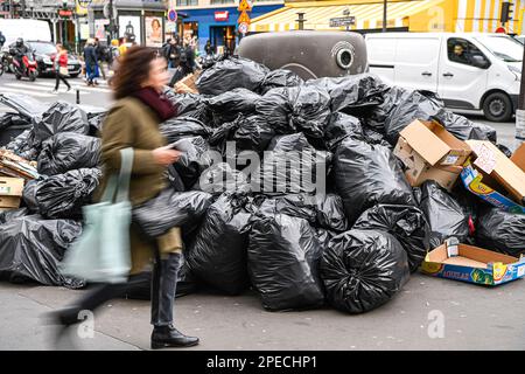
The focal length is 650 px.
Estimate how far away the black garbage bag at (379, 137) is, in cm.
563.3
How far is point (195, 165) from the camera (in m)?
4.930
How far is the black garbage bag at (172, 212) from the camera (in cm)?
306.6
